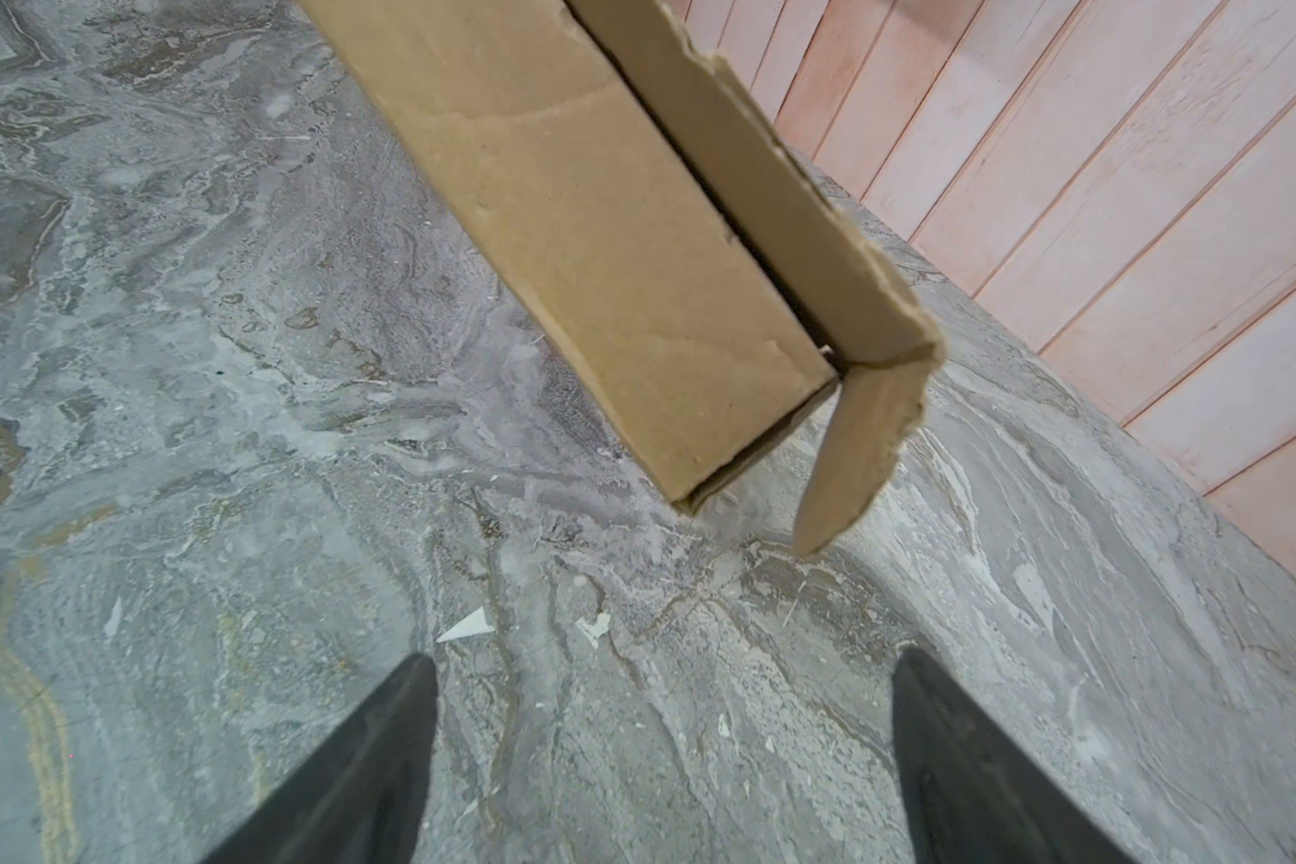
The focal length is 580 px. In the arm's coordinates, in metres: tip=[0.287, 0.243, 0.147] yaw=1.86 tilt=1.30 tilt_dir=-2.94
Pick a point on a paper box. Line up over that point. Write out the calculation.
Paper box: pixel (559, 206)
Where the gripper would land: (530, 844)
Offset right in the image ≈ -0.031 m (measured parallel to the ground, though from here the point appears right of the landing spot)
Offset up in the image ≈ 0.076 m
Image right, in the arm's axes = (cos(yaw), sin(yaw)) = (cos(1.86), sin(1.86)) = (-0.285, 0.958)
Image up, in the arm's axes = (-sin(yaw), cos(yaw)) = (-0.958, -0.285)
Move = offset right × image right + offset up × image up = -0.031 × (-0.285, 0.958) + 0.076 × (-0.958, -0.285) = (-0.064, -0.051) m
Goal = tip + move = (0.287, 0.243) + (-0.064, -0.051) = (0.223, 0.192) m
Distance to move = √((-0.064)² + (-0.051)²) = 0.082 m
Lined up to begin with (within 0.02 m)? 0.082 ≥ 0.02, so no
